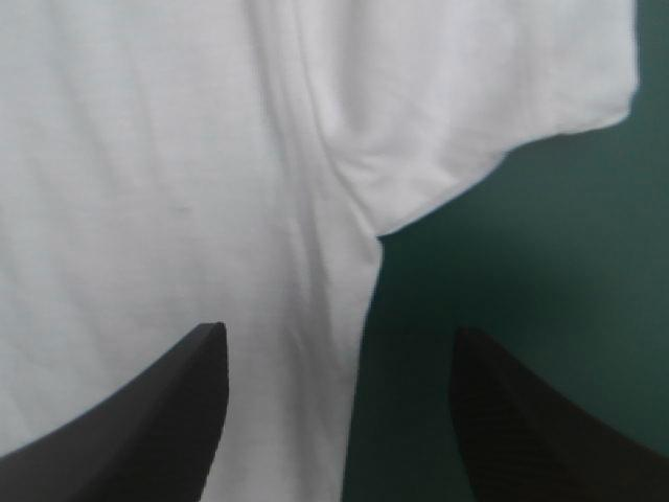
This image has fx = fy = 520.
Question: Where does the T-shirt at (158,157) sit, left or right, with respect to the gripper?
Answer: Left

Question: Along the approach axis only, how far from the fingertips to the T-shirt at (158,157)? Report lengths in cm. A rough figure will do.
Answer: 4cm

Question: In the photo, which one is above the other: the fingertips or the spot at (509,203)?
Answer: The spot at (509,203)

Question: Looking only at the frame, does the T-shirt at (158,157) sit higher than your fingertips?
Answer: Yes

